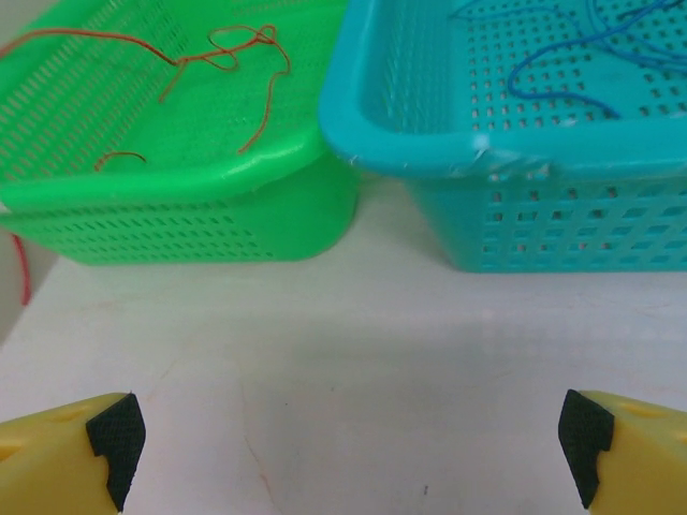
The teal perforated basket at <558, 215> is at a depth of 13.8 centimetres.
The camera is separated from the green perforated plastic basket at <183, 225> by 19.1 centimetres.
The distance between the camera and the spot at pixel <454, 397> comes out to 17.2 centimetres.
